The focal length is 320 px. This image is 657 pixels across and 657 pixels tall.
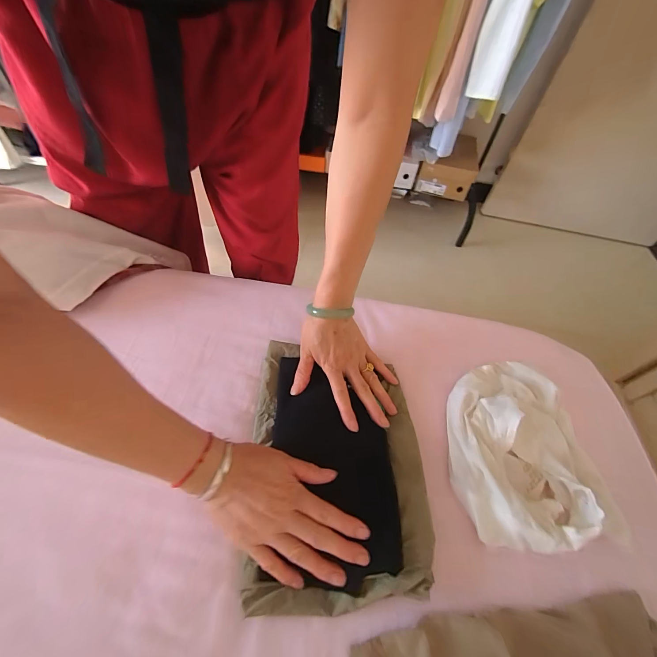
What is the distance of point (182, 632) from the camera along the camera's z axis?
28.4 centimetres

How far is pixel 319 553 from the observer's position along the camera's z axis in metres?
0.302

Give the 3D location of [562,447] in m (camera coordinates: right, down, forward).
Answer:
(0.295, 0.150, 0.399)

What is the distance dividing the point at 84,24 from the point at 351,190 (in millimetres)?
325

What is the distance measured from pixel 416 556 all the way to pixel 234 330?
360 millimetres

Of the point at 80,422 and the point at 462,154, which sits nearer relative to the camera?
the point at 80,422

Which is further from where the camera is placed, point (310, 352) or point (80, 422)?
point (310, 352)

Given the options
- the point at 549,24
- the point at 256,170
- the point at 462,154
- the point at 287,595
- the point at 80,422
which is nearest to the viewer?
the point at 80,422

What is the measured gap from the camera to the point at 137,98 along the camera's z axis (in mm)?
391

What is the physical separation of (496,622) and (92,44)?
2.324ft

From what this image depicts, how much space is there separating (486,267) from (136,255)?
205.7cm

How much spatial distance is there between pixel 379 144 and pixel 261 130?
0.712 feet

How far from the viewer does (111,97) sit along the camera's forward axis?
0.382 metres

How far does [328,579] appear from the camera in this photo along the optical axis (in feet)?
0.990

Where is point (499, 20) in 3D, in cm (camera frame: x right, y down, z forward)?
(42.3, -76.1, 78.6)

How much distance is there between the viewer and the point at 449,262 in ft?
7.008

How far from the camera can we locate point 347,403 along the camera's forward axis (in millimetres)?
399

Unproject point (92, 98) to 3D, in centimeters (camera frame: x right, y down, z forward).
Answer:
(-27.9, -27.2, 37.6)

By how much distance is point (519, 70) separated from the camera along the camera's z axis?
922 millimetres

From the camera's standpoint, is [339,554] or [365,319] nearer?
[339,554]

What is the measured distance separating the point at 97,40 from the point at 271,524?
53.7cm

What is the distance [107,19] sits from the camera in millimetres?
332

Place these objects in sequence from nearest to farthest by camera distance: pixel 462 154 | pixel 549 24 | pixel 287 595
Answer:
pixel 287 595
pixel 549 24
pixel 462 154
